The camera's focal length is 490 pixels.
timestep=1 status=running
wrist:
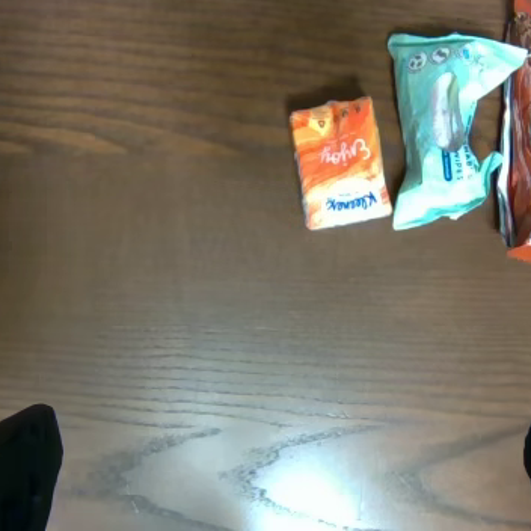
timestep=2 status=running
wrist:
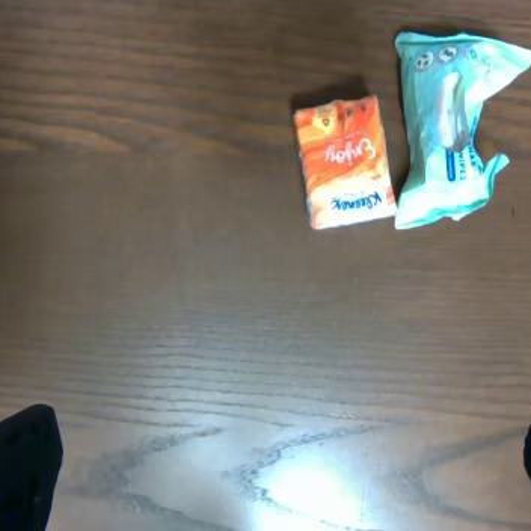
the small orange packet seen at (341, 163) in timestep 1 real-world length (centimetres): 7.6
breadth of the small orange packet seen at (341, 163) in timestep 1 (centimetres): 5.1
